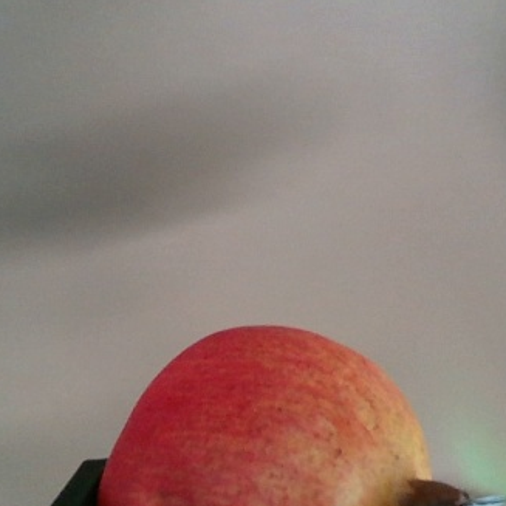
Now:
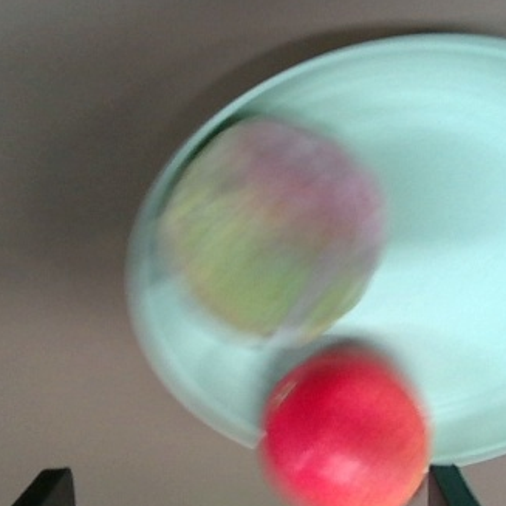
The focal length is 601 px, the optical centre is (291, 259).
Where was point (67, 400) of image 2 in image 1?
[462, 240]
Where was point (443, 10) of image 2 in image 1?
out of view
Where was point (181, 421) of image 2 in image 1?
out of view
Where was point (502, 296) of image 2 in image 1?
out of view
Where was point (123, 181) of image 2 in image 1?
out of view
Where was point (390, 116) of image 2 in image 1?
out of view
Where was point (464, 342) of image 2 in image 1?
out of view
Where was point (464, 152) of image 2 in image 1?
out of view
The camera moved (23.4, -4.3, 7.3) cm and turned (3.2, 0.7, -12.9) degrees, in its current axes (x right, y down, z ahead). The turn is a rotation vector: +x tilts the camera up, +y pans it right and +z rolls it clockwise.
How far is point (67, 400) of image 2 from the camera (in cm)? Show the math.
Match in image 1: (462, 240)
Lens distortion: small
Corrected for the turn = (462, 240) rotated by (-3.2, -0.7, 12.9) degrees = (451, 311)
Disparity in x = 451 − 67 = 384 px
Pixels from centre = 451 − 291 = 160 px
Depth = (focal length × move right − pixels from centre × move ahead) ÷ disparity = (601 × 23.4 − 160 × 7.3) ÷ 384 = (14063.4 − 1168) ÷ 384 = 12895.4 ÷ 384 = 33.6 cm
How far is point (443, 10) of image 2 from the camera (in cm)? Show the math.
Match in image 1: out of view, so can't triangulate
Depth ≈ 20.0 cm
